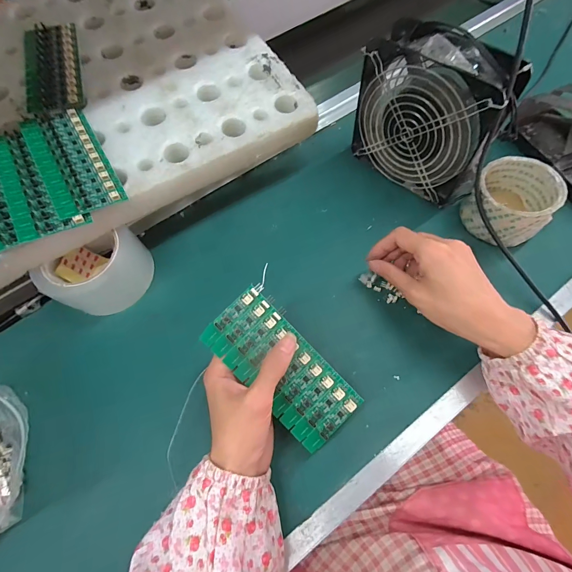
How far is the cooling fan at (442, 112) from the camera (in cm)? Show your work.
Endpoints: (461, 27), (397, 185)
Physical size ~ 19.4 cm
Size in the image = sqrt((461 - 397)**2 + (185 - 27)**2) = 170 px
Focal length ~ 310 px
Distance = focal length * physical size / size in the image = 310 * 19.4 / 170 = 35.4 cm
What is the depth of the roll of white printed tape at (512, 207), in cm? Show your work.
Endpoints: (540, 161), (486, 242)
Physical size ~ 11.1 cm
Size in the image = sqrt((540 - 486)**2 + (242 - 161)**2) = 97 px
Distance = focal length * physical size / size in the image = 310 * 11.1 / 97 = 35.5 cm
